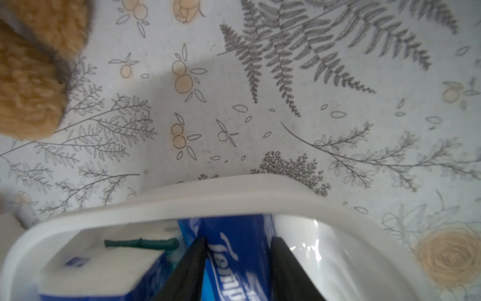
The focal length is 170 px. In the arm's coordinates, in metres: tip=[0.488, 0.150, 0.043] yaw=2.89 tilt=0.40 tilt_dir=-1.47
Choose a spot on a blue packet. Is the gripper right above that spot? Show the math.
Blue packet: at (242, 229)
Going straight down, the gripper lands at: (239, 246)
Gap right in the picture ≈ 0.004 m
Gap up in the picture ≈ 0.018 m
Picture right, in the arm's axes = (cos(yaw), sin(yaw)) = (cos(2.89), sin(2.89)) = (-0.969, 0.249)
Picture up, in the arm's axes = (-sin(yaw), cos(yaw)) = (-0.249, -0.969)
Move = gap right × picture right + gap up × picture up = 0.004 × (-0.969, 0.249) + 0.018 × (-0.249, -0.969) = (-0.008, -0.016) m
Goal = tip + move = (0.488, 0.150) + (-0.008, -0.016) = (0.480, 0.134) m
Distance to move = √((-0.008)² + (-0.016)²) = 0.018 m
Lined up (within 0.02 m)? 0.018 < 0.02, so yes
